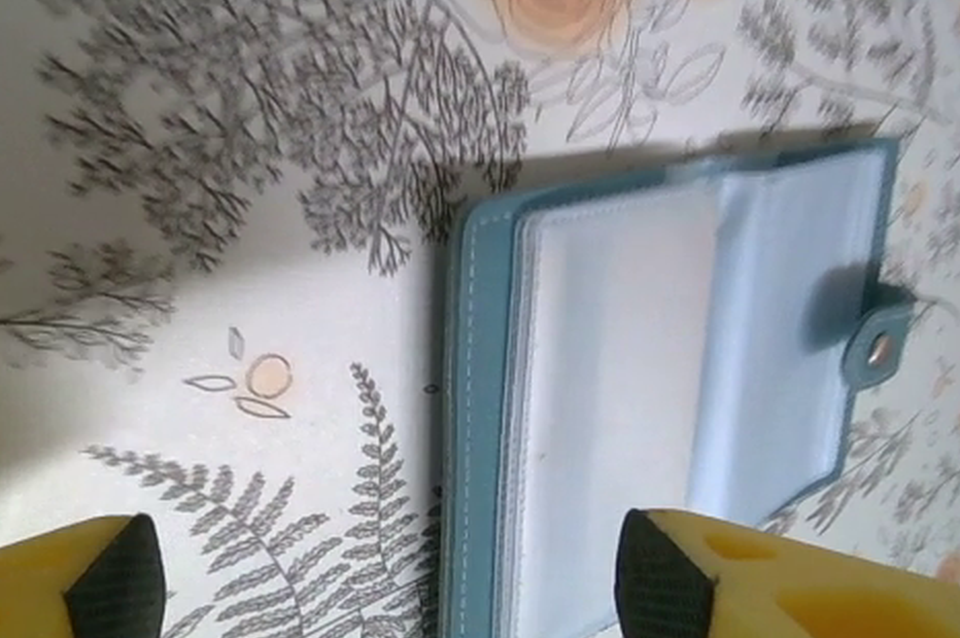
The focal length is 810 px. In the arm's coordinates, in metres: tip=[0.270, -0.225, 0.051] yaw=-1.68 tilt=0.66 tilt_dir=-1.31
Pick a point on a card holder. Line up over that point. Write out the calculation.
Card holder: pixel (664, 334)
Spot straight below the gripper: (244, 433)
Offset right in the picture ≈ 0.090 m
Offset up in the picture ≈ 0.000 m
Picture right, in the arm's axes = (cos(yaw), sin(yaw)) = (cos(-1.68), sin(-1.68)) = (-0.109, -0.994)
Picture up, in the arm's axes = (-sin(yaw), cos(yaw)) = (0.994, -0.109)
Move = offset right × picture right + offset up × picture up = 0.090 × (-0.109, -0.994) + 0.000 × (0.994, -0.109) = (-0.010, -0.089) m
Goal = tip + move = (0.270, -0.225) + (-0.010, -0.089) = (0.260, -0.314) m
Distance to move = √((-0.010)² + (-0.089)²) = 0.090 m
Lined up before moving (within 0.02 m)? 0.090 ≥ 0.02, so no
